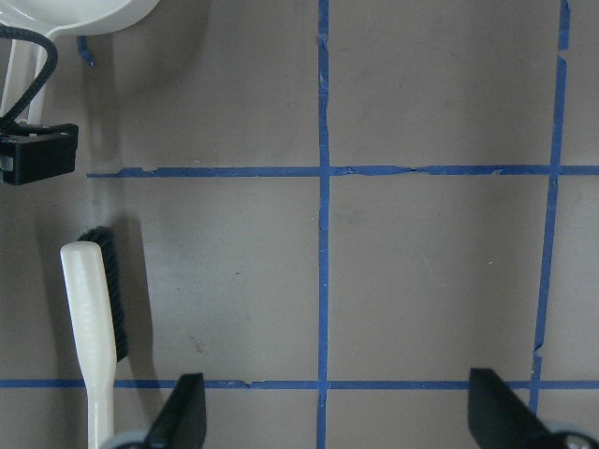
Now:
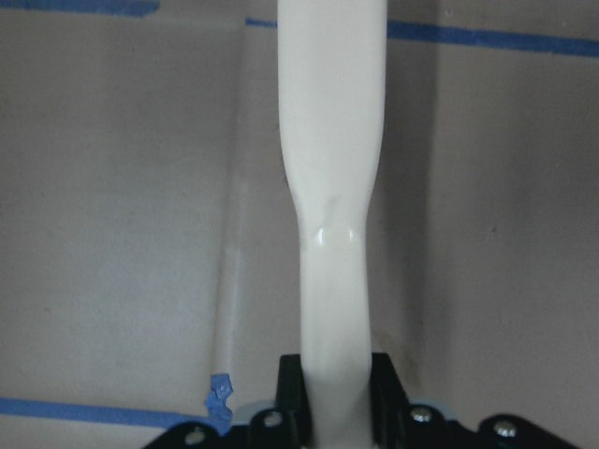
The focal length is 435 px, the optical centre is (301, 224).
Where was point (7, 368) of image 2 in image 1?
out of view
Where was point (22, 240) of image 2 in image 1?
out of view
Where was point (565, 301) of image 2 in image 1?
[282, 302]
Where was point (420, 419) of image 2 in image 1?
on the gripper
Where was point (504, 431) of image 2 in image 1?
on the gripper
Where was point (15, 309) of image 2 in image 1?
out of view
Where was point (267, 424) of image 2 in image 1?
on the gripper
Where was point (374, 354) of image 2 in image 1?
on the gripper
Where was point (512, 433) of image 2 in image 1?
on the gripper
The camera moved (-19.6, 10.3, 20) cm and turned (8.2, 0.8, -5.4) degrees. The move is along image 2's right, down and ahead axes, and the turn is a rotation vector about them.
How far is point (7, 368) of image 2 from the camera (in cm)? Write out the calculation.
In image 1: out of view, so can't triangulate
Depth by eye ≈ 26.3 cm
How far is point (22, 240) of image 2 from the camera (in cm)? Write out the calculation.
In image 1: out of view, so can't triangulate
Depth by eye ≈ 26.1 cm
